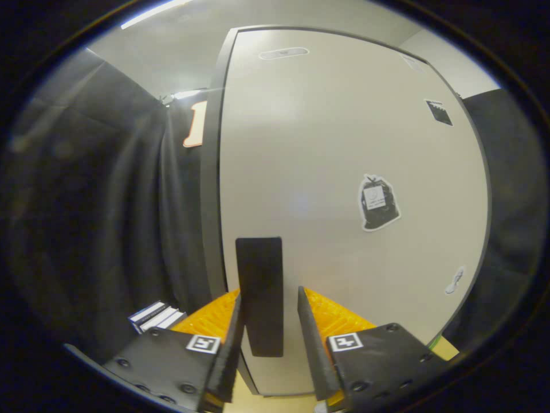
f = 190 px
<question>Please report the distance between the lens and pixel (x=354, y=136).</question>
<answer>It's 13.4 cm away.</answer>
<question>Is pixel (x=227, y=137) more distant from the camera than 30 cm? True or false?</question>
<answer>false</answer>
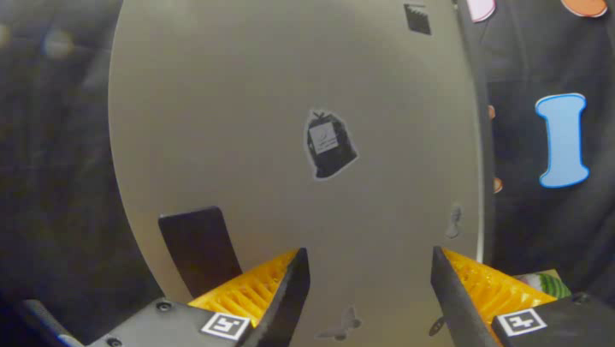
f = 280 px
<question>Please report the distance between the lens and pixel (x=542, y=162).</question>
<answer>It's 57.8 cm away.</answer>
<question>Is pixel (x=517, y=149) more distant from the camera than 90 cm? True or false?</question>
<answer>false</answer>
